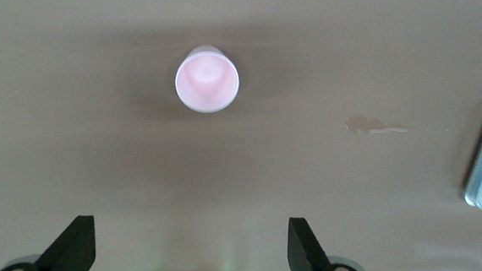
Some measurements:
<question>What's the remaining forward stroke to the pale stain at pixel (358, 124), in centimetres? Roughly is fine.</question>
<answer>Still 36 centimetres.</answer>
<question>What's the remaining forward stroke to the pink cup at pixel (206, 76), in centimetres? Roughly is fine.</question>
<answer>Still 32 centimetres.</answer>
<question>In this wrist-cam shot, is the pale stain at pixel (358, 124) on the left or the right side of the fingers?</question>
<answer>My answer: right.</answer>
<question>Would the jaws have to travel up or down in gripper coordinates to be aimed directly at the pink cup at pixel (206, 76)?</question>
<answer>Go up.</answer>
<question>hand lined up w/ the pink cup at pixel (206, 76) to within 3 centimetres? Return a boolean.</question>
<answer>False</answer>
